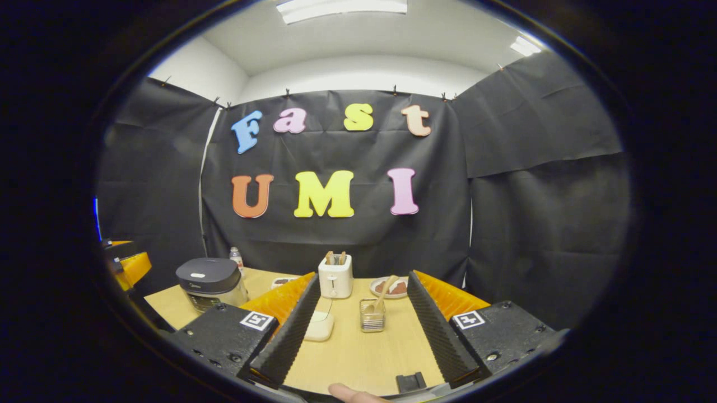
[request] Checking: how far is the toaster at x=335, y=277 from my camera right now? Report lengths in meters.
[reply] ~0.638 m
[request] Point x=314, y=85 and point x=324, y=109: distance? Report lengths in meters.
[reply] ~0.357 m
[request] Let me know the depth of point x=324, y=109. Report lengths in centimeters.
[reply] ~111.2 cm
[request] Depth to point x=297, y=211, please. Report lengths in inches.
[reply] ~40.5 in
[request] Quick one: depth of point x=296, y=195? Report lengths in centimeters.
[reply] ~103.3 cm
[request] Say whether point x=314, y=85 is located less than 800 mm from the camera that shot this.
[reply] No
